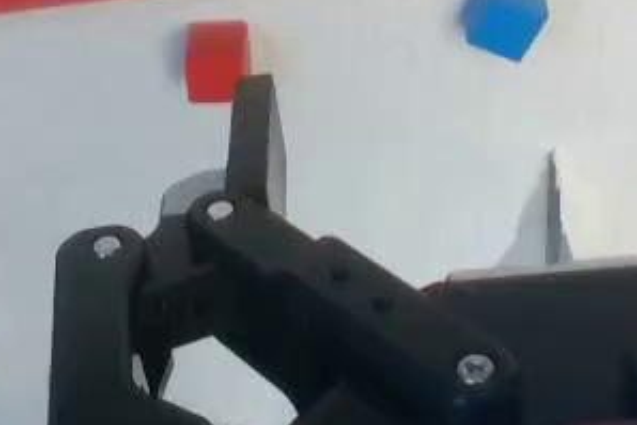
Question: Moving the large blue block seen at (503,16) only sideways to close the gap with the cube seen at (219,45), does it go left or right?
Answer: left

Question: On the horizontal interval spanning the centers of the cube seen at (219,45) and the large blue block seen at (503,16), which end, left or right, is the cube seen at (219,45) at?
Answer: left

